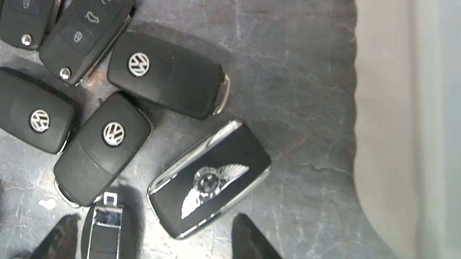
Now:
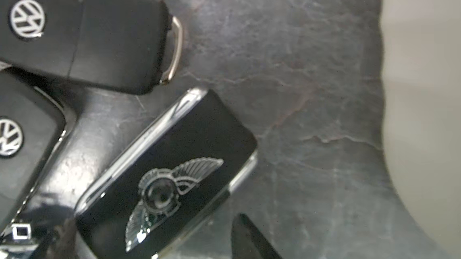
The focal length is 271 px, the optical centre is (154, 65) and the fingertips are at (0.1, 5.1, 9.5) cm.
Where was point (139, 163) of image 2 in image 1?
[197, 161]
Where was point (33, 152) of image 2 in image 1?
[129, 145]
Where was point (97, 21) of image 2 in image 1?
[181, 71]
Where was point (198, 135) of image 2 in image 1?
[234, 149]
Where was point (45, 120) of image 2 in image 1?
[139, 127]
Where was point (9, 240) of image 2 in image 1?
[101, 203]
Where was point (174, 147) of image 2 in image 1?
[219, 155]
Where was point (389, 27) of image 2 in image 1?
[360, 99]
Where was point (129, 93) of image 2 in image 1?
[193, 117]
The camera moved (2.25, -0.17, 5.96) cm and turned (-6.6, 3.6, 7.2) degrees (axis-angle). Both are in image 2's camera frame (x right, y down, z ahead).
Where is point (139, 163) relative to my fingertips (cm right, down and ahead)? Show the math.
Match in image 1: (197, 161)
Lens distortion: small
Corrected for the turn = (197, 161) rotated by (6.6, -3.6, -7.2) degrees = (188, 122)
Disparity in x = 188 - 139 = 49 px
Pixels from centre = 188 - 154 = 34 px
Depth = (focal length × move right - pixels from centre × move ahead) / disparity = (271 × 2.25 - 34 × 5.96) / 49 = (609.75 - 202.64) / 49 = 407.11 / 49 = 8.3 cm
Right of the camera ≈ -0.5 cm
Down from the camera ≈ 2.8 cm
Offset = (right, down, depth) - fingertips = (-0.5, 2.8, 8.3) - (0.1, 5.1, 9.5) = (-0.6, -2.3, -1.2) cm
Between the fingers? no
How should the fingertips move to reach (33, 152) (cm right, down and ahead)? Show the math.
Match in image 1: (129, 145)
Lens distortion: small
Corrected for the turn = (129, 145) rotated by (6.6, -3.6, -7.2) degrees = (121, 116)
Disparity in x = 121 - 33 = 88 px
Pixels from centre = 121 - 154 = -33 px
Depth = (focal length × move right - pixels from centre × move ahead) / disparity = (271 × 2.25 - (-33) × 5.96) / 88 = (609.75 - (-196.68)) / 88 = 806.43 / 88 = 9.2 cm
Right of the camera ≈ -4.1 cm
Down from the camera ≈ 2.7 cm
Offset = (right, down, depth) - fingertips = (-4.1, 2.7, 9.2) - (0.1, 5.1, 9.5) = (-4.2, -2.4, -0.3) cm
Between the fingers? no
